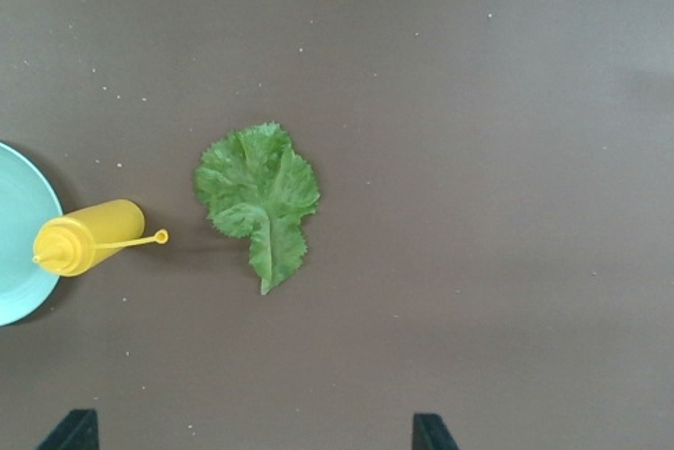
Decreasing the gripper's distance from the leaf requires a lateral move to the left.
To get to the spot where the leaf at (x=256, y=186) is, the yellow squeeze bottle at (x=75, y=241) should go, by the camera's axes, 128 millimeters right, 53 millimeters up and 132 millimeters forward.
